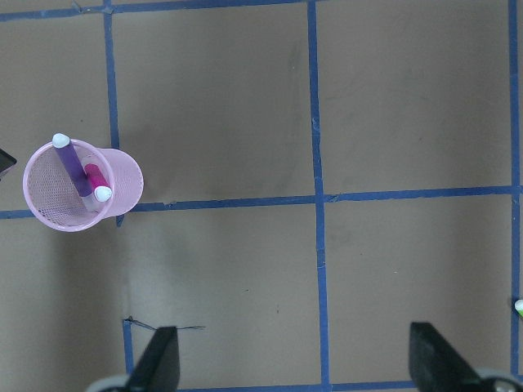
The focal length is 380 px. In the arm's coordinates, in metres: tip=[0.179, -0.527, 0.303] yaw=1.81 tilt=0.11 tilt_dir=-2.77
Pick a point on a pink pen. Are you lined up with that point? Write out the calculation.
Pink pen: at (102, 191)
Going straight down, the gripper lands at: (277, 242)
Offset right in the image: about -0.163 m
Offset up in the image: about 0.066 m
Image right, in the arm's axes = (cos(yaw), sin(yaw)) = (cos(1.81), sin(1.81)) = (-0.237, 0.972)
Image up, in the arm's axes = (-sin(yaw), cos(yaw)) = (-0.972, -0.237)
Move = offset right * image right + offset up * image up = -0.163 * (-0.237, 0.972) + 0.066 * (-0.972, -0.237) = (-0.026, -0.174) m
Target = tip + move = (0.179, -0.527) + (-0.026, -0.174) = (0.153, -0.701) m
Length of the move = sqrt((-0.026)^2 + (-0.174)^2) = 0.176 m
Lined up (within 0.02 m)? 0.176 >= 0.02, so no
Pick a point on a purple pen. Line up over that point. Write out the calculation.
Purple pen: at (64, 149)
Going straight down, the gripper lands at: (277, 242)
Offset right in the image: about -0.199 m
Offset up in the image: about 0.105 m
Image right, in the arm's axes = (cos(yaw), sin(yaw)) = (cos(1.81), sin(1.81)) = (-0.237, 0.972)
Image up, in the arm's axes = (-sin(yaw), cos(yaw)) = (-0.972, -0.237)
Move = offset right * image right + offset up * image up = -0.199 * (-0.237, 0.972) + 0.105 * (-0.972, -0.237) = (-0.055, -0.218) m
Target = tip + move = (0.179, -0.527) + (-0.055, -0.218) = (0.124, -0.745) m
Length of the move = sqrt((-0.055)^2 + (-0.218)^2) = 0.225 m
Already lined up (within 0.02 m)? 0.225 >= 0.02, so no
